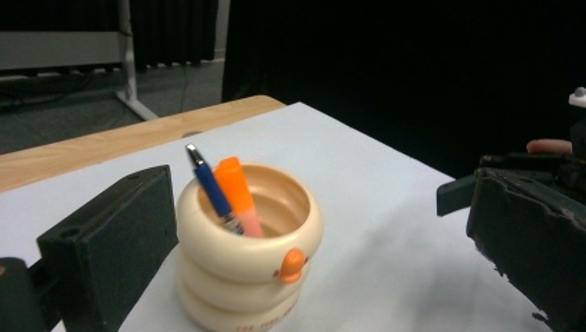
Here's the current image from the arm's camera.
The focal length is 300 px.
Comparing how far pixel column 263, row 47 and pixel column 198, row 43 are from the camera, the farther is pixel column 198, row 43.
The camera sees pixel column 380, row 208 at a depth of 0.39 metres.
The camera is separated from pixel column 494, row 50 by 0.82 metres.
